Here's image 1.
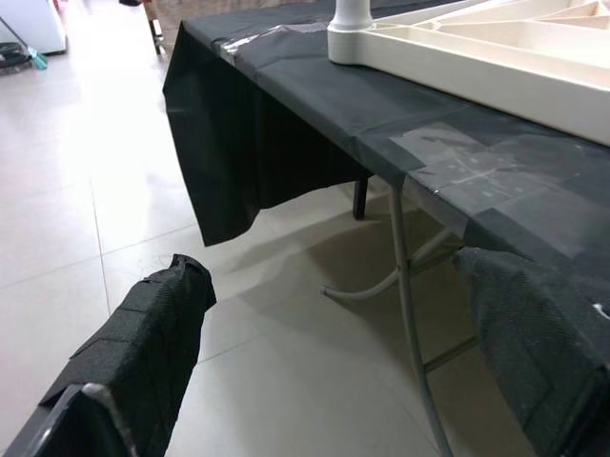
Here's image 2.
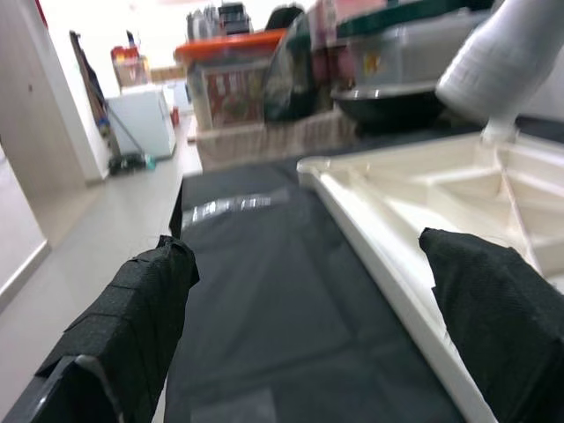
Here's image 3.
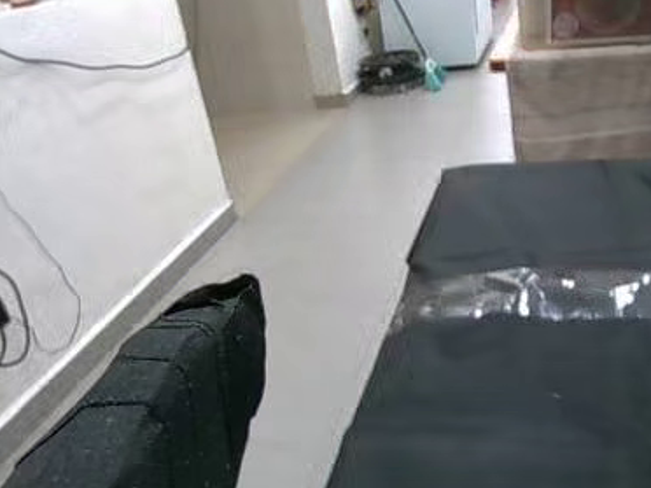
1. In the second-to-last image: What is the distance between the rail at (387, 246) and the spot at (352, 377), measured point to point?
Approx. 13.5 cm.
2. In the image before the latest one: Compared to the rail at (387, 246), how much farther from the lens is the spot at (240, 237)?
Approx. 11.9 cm.
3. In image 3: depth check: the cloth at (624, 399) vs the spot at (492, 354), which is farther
The spot at (492, 354).
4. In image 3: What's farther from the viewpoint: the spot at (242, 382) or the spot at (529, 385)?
The spot at (529, 385).
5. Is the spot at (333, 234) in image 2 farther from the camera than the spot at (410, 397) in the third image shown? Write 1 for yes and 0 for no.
1
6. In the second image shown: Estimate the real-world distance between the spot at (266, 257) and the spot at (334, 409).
Approx. 20.1 cm.
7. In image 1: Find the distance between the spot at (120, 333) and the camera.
Approx. 6.9 cm.
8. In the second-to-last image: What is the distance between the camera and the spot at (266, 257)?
Approx. 40.8 cm.
